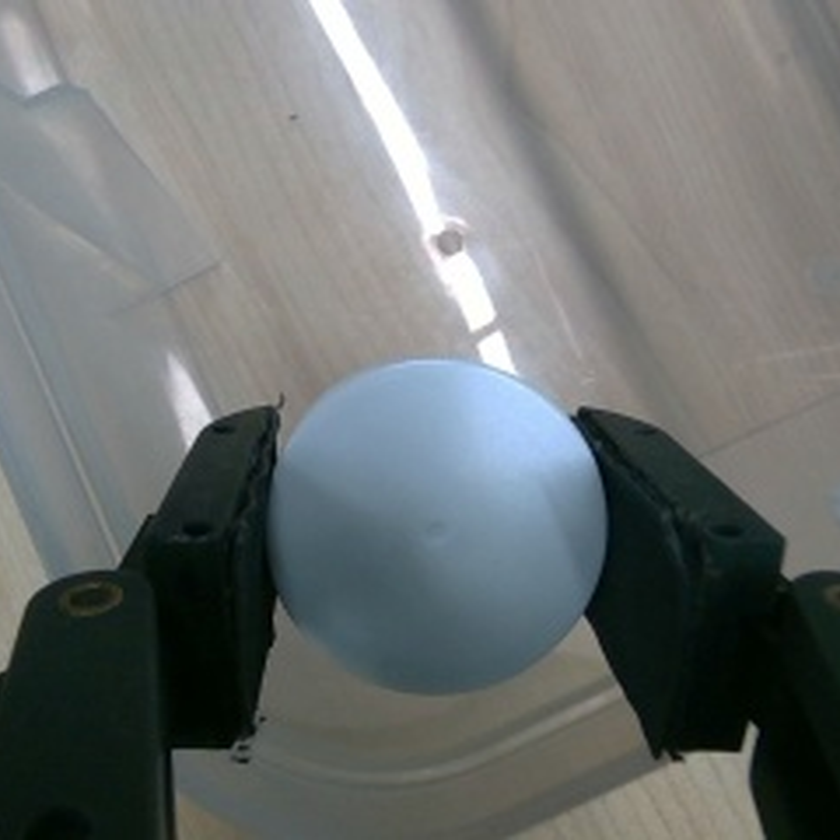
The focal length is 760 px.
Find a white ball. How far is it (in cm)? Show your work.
Position in the image: (439, 509)
Opposite edges: (271, 526), (607, 526)
Apparent size = 607 - 271 = 336 px
Actual size ≈ 3.8 cm
Depth = focal length · actual size / apparent size = 760 · 3.8 / 336 = 8.6 cm
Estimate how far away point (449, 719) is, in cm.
18.2
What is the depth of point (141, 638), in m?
0.064
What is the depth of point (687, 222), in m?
0.184
